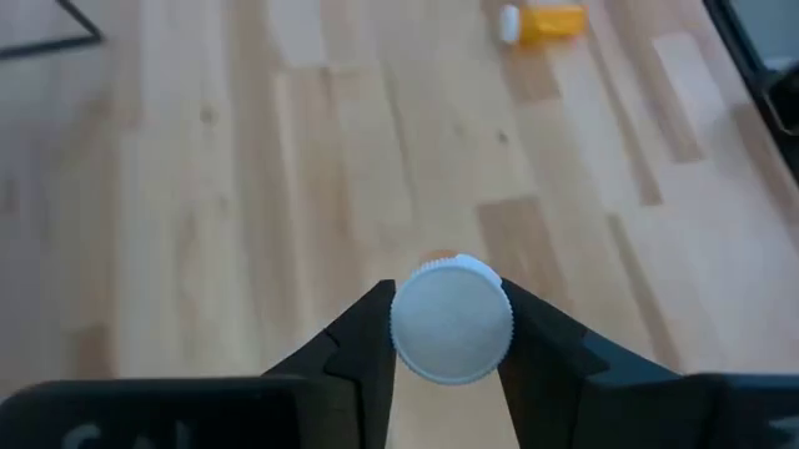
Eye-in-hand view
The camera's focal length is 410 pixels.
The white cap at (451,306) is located 2.4 centimetres from the end effector's fingertips.
